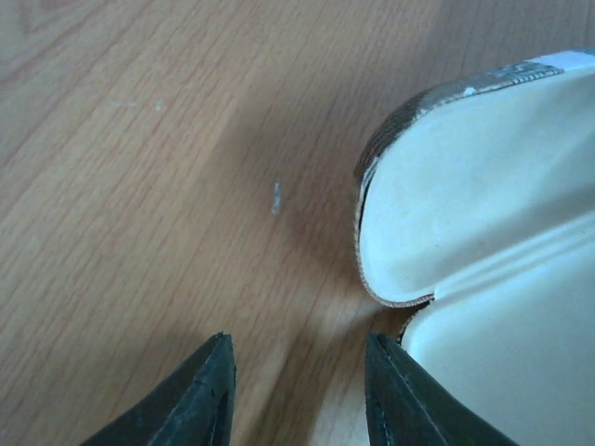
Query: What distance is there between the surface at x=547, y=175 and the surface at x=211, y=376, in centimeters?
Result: About 10.6 centimeters, straight-line.
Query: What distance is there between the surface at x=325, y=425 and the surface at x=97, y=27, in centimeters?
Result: About 13.5 centimeters, straight-line.
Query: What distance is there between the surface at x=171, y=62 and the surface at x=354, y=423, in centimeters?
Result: About 12.1 centimeters, straight-line.
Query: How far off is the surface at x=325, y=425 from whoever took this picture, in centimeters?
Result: 10.1 centimeters.
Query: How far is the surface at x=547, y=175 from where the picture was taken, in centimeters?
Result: 10.4 centimeters from the camera.
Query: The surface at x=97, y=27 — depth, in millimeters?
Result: The surface at x=97, y=27 sits about 108 millimeters away.
